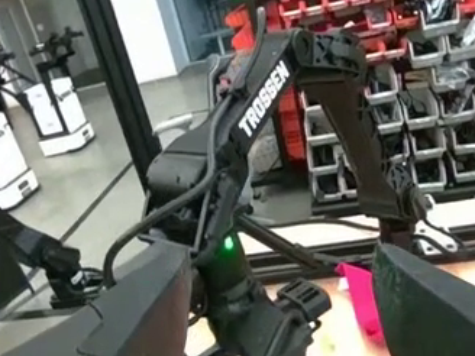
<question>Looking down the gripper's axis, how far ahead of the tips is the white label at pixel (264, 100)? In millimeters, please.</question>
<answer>Around 348 mm</answer>
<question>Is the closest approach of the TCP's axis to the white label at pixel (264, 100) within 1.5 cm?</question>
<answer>No</answer>
